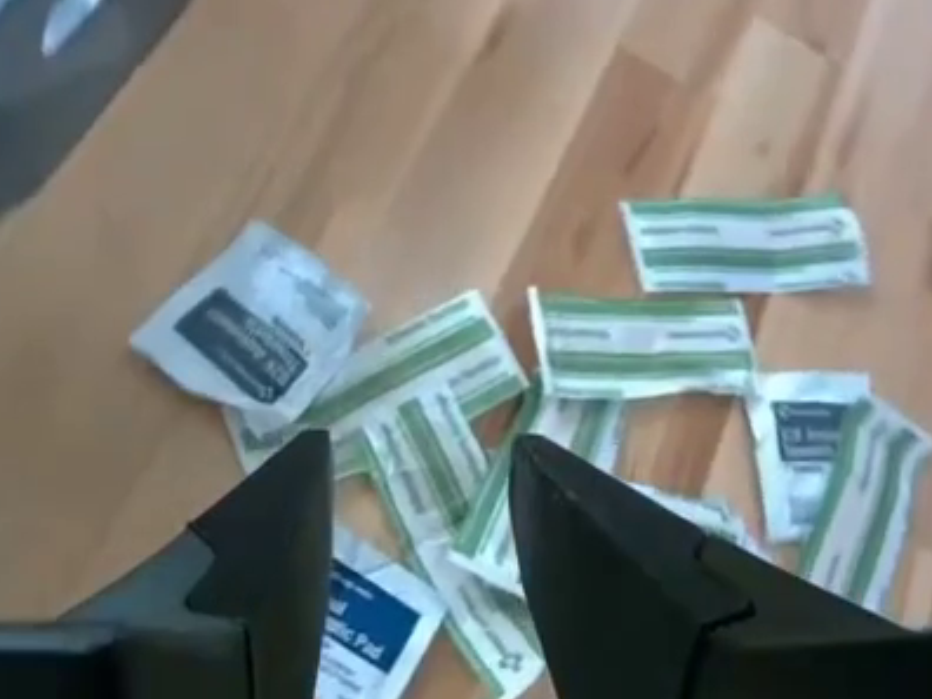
> To check whether a tray fits between them, you run a ruler from the white packet located at column 250, row 335 toward the narrow green-and-white strip packet located at column 853, row 551. Which way in the picture does it point, right or left?
A) left
B) right
B) right
> Which side of the frame, left or right, would you cut away to lose the white packet located at column 250, row 335 while keeping the narrow green-and-white strip packet located at column 853, row 551?
A) left
B) right
A) left
